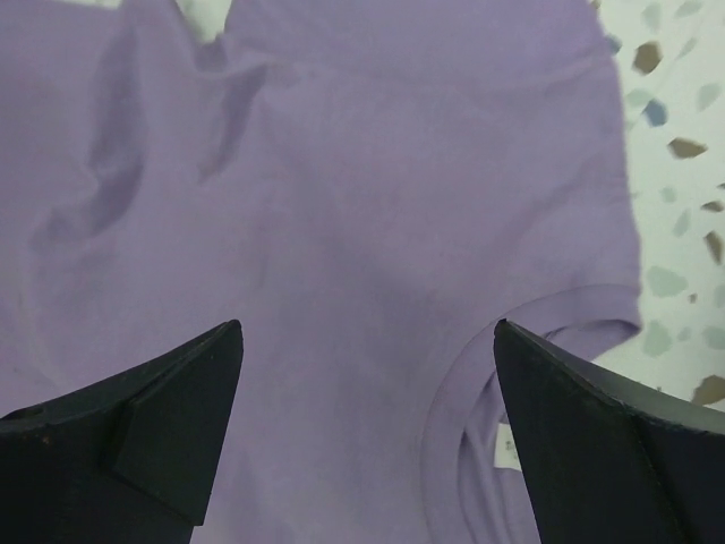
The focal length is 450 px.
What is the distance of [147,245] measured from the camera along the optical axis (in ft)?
0.857

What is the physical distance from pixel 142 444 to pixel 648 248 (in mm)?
258

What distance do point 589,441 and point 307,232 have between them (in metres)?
0.197

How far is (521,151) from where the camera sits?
0.251 meters

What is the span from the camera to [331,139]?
25.9 centimetres

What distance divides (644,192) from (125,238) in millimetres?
300

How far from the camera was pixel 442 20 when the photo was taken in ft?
0.848

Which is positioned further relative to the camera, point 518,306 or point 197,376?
point 518,306

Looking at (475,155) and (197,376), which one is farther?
(475,155)

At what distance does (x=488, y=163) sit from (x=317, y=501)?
212mm

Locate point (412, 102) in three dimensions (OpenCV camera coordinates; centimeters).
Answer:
(2.4, -10.2, 25.7)

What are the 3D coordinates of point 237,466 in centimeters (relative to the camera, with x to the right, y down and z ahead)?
(-7.6, 10.6, 25.0)

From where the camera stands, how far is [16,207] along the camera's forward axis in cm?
26.8

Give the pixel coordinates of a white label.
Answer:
(511, 442)

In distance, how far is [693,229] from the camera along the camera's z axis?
0.243 metres

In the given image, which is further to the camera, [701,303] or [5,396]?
[5,396]

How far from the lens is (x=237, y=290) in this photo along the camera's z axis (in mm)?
256

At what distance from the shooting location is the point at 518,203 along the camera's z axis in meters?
0.250
